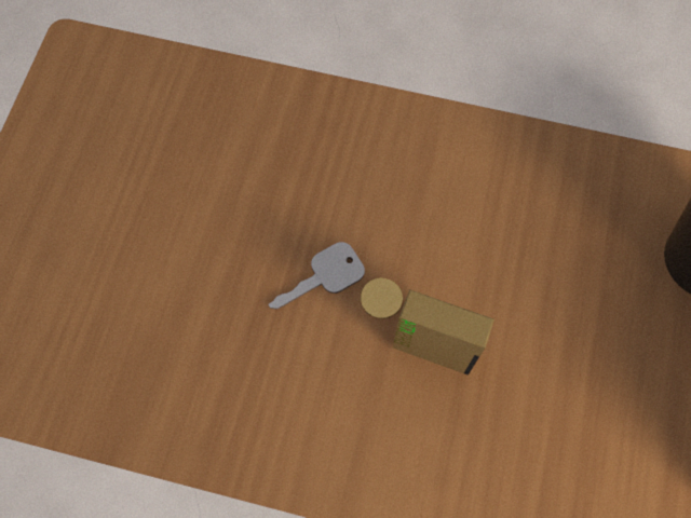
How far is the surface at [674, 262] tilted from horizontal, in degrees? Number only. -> 82
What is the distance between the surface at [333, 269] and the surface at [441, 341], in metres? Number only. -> 0.083
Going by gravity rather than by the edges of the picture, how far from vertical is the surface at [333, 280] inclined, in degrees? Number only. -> 90
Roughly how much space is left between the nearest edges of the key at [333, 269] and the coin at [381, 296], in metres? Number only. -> 0.004
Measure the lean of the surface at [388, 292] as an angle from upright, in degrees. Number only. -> 90
